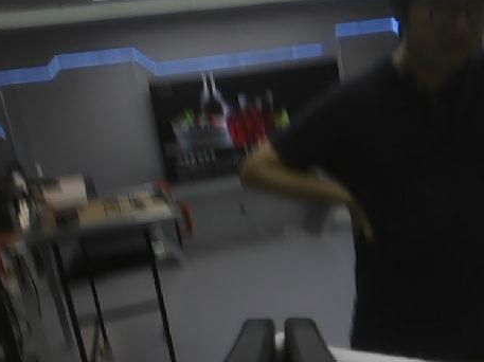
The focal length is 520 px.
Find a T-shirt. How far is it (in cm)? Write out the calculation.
Position in the image: (431, 163)
Endpoints: (416, 80), (419, 338)
Apparent size = sqrt((419 - 416)^2 + (338 - 80)^2) = 258 px
Actual size ≈ 46.5 cm
Depth = focal length * actual size / apparent size = 520 * 46.5 / 258 = 93.7 cm
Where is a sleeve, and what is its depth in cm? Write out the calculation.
Position in the image: (314, 142)
Endpoints: (287, 163), (349, 115)
Apparent size = sqrt((349 - 287)^2 + (163 - 115)^2) = 78 px
Actual size ≈ 14.5 cm
Depth = focal length * actual size / apparent size = 520 * 14.5 / 78 = 96.7 cm
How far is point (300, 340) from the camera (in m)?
0.103
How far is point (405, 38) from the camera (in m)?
0.890
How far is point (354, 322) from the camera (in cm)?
107.1
